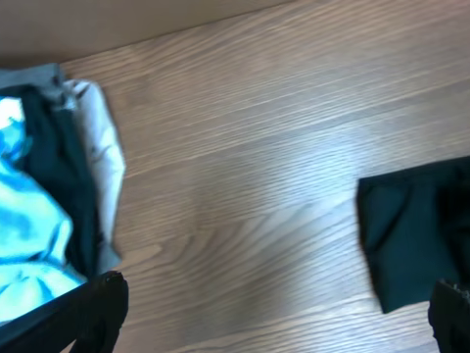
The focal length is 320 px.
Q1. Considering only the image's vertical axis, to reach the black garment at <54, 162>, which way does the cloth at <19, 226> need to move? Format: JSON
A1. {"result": "up"}

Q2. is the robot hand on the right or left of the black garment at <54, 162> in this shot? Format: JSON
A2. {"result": "right"}

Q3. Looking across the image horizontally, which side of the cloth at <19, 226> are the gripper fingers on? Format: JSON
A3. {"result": "right"}

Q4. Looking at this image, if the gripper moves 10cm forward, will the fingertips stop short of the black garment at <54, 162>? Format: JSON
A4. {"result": true}

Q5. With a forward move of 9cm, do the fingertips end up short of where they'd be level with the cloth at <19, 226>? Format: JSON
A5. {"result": true}

